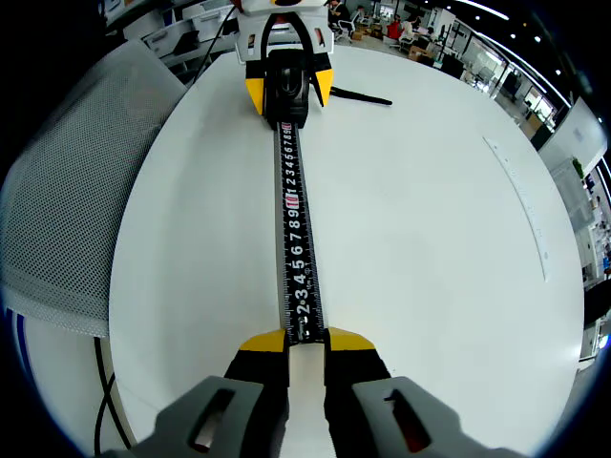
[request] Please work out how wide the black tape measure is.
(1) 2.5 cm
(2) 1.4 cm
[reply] (1)
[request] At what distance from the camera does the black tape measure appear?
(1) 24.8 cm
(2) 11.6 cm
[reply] (2)
